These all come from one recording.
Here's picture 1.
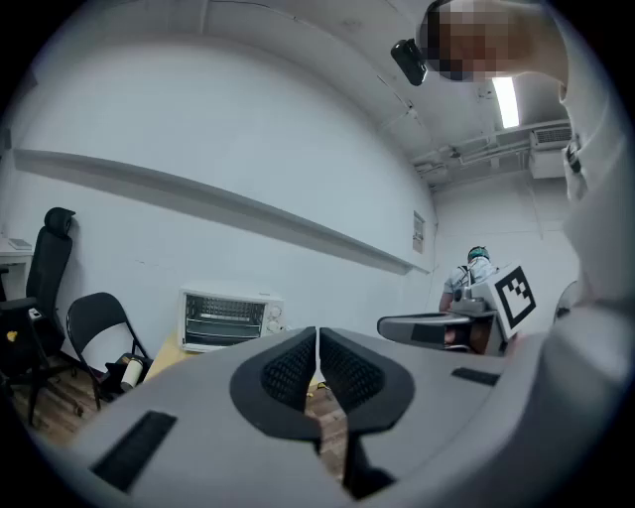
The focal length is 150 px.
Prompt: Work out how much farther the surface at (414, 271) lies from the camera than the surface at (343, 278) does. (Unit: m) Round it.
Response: 0.8 m

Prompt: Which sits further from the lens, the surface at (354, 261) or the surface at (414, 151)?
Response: the surface at (414, 151)

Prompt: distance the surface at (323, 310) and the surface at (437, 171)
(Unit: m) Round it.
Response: 2.9 m

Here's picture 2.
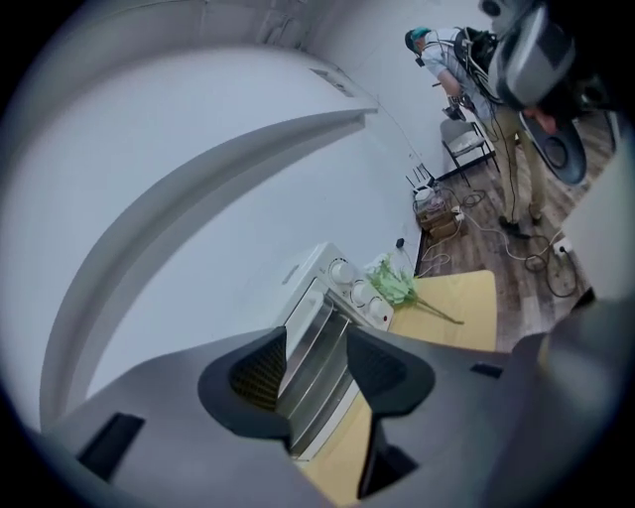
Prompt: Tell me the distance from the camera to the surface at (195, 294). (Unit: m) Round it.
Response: 0.4 m

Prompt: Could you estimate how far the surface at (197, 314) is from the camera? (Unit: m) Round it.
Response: 0.4 m

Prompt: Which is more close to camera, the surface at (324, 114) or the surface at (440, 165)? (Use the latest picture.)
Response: the surface at (324, 114)

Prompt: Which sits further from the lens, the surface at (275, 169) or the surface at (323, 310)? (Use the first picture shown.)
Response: the surface at (323, 310)

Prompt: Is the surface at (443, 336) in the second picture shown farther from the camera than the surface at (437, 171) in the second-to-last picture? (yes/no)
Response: no

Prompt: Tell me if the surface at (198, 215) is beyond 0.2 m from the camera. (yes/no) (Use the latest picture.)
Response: yes

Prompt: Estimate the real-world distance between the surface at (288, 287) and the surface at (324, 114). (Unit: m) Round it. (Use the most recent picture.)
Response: 1.2 m

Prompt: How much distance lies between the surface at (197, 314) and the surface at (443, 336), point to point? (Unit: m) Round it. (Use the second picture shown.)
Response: 0.7 m

